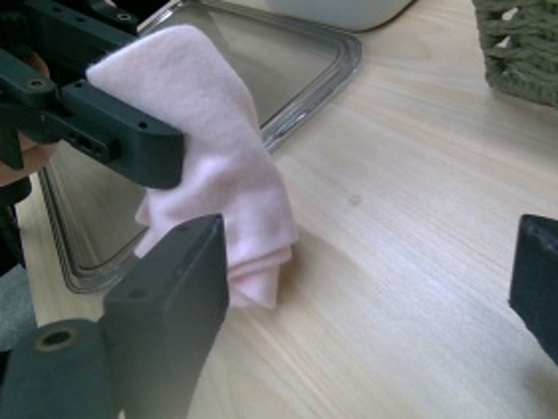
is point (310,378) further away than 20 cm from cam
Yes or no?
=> No.
